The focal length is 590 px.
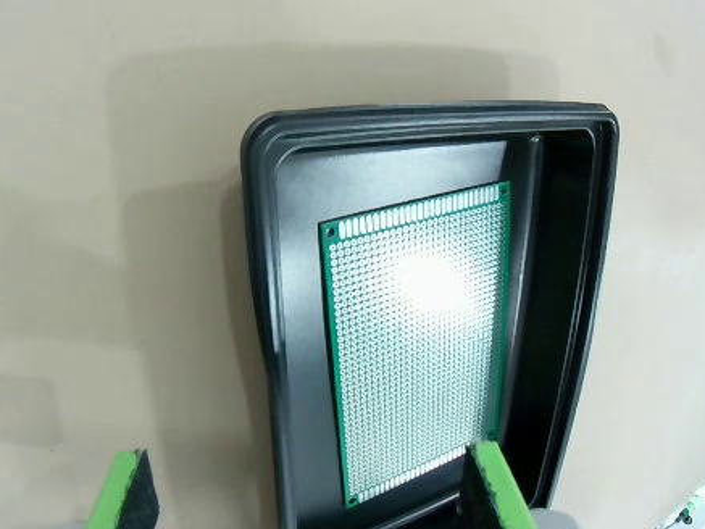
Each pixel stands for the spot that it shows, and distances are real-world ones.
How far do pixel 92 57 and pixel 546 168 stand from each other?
164 millimetres

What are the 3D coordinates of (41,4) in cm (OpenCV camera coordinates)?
(-7.5, -6.5, 11.8)

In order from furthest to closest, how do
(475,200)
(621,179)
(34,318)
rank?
(621,179) > (475,200) > (34,318)

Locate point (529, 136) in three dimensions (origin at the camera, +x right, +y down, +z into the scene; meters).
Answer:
(0.067, -0.048, 0.210)

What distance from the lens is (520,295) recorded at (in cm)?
23.4

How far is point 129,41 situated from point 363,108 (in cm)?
6.2

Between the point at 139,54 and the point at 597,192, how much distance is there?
0.525 ft

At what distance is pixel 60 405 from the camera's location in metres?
0.150

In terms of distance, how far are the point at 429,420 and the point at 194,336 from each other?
110mm

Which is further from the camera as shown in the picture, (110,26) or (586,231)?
(586,231)

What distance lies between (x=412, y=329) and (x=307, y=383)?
44mm

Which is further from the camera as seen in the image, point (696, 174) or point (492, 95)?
point (696, 174)

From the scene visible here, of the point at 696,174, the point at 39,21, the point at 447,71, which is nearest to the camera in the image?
the point at 39,21

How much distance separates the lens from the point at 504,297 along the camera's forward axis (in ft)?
0.761

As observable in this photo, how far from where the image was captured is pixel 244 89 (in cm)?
15.3

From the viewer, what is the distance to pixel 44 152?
0.426 feet

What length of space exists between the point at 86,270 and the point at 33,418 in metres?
0.048

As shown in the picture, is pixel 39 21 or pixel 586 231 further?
pixel 586 231

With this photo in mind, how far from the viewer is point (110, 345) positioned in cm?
15.4

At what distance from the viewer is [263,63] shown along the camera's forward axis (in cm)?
15.4

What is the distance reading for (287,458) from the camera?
0.162 m

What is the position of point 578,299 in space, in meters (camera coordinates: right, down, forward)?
(0.088, 0.013, 0.215)

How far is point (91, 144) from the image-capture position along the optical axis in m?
0.136
